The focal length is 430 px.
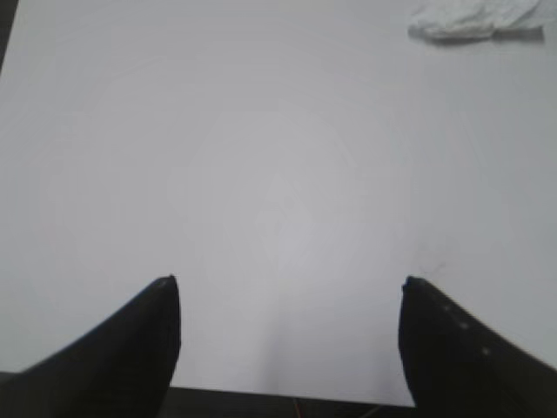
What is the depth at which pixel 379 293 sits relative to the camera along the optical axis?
29.5 cm

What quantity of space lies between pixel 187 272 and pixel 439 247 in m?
0.180

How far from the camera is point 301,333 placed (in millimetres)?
293

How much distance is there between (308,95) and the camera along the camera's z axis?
344mm

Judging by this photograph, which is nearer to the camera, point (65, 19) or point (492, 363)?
point (492, 363)

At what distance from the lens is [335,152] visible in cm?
32.8

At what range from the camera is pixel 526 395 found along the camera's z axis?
67mm

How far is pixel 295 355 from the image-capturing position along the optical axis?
11.39 inches

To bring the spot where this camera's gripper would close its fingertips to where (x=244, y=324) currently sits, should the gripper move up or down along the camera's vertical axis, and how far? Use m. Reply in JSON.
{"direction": "down", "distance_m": 0.056}

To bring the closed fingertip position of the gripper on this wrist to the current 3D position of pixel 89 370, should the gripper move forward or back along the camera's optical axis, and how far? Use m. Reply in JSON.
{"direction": "back", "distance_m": 0.046}

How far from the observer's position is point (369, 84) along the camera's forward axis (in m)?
0.342

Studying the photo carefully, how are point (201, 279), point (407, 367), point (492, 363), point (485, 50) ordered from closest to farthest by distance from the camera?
point (492, 363), point (407, 367), point (201, 279), point (485, 50)

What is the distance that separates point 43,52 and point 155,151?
0.143 meters

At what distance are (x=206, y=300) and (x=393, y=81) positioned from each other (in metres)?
0.221

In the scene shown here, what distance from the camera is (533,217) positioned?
0.304m

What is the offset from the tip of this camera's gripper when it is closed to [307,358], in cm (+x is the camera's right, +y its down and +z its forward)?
(1.6, 7.6, 16.9)

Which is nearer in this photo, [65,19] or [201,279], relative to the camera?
[201,279]

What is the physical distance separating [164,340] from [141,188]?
242 mm

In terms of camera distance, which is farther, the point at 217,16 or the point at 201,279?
the point at 217,16

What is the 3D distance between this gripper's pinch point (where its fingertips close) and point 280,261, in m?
0.188

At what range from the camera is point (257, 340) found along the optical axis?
11.58 inches

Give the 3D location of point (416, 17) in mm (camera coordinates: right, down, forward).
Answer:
(111, -147, 354)

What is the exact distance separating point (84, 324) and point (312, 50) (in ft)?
0.895

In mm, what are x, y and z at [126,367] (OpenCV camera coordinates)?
(-31, 34, 85)

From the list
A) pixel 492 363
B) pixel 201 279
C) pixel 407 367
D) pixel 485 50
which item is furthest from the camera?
pixel 485 50

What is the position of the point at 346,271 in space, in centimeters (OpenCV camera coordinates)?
(4.6, 5.3, 30.2)

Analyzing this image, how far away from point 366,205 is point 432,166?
5.8cm
